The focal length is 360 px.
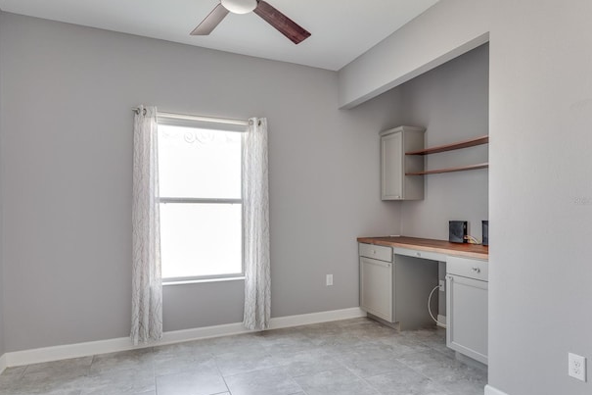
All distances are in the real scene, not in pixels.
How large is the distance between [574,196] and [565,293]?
1.62ft

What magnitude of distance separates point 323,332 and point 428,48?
2.69m

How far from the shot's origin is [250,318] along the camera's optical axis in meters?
3.47

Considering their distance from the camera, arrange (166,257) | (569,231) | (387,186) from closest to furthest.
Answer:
(569,231), (166,257), (387,186)

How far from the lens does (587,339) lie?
1753 millimetres

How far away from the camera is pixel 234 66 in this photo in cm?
362

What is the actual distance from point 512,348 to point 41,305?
3393mm

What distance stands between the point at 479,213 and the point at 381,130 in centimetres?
149

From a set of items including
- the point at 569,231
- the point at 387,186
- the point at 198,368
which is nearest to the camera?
the point at 569,231

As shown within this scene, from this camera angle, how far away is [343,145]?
13.5 feet

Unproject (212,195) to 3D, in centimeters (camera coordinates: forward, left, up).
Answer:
(355, 81, 2)

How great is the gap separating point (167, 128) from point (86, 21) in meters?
1.04

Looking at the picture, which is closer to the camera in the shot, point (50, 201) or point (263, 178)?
point (50, 201)

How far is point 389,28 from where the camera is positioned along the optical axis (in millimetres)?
3095

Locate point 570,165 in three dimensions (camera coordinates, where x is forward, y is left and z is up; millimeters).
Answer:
(1845, -1391, 163)

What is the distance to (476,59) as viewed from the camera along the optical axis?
3.45 metres

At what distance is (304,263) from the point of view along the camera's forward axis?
153 inches

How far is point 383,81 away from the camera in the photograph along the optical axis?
130 inches

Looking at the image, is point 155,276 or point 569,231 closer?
point 569,231

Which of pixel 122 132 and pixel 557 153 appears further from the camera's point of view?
pixel 122 132

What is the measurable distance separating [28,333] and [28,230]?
0.81 meters

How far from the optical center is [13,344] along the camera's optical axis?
111 inches

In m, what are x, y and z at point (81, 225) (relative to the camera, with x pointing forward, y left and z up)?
(3.04, 1.79, -0.24)
